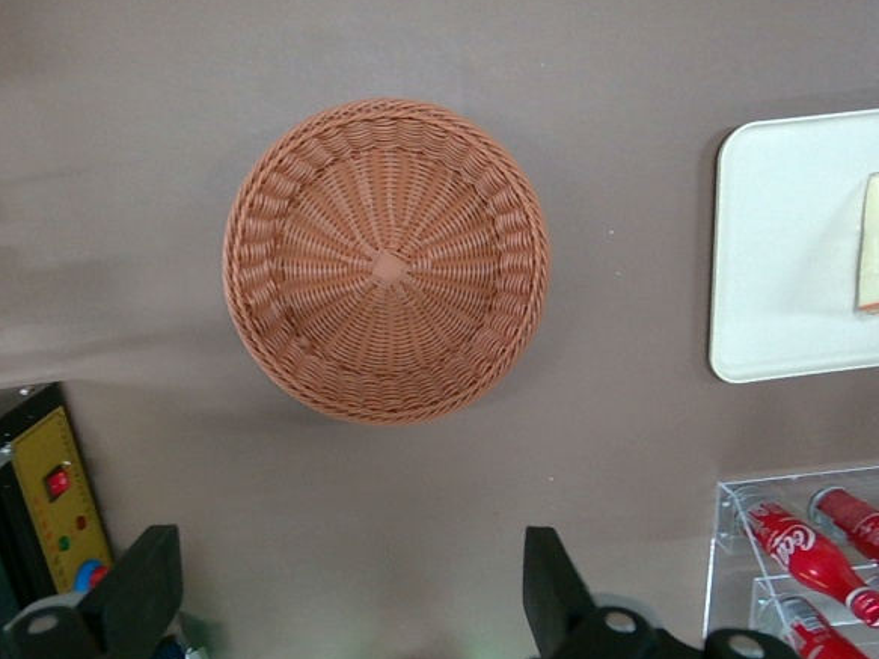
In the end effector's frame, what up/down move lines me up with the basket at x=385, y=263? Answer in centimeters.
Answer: up by 6.7 cm
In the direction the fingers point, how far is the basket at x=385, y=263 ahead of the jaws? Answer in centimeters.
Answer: around 41.6 cm
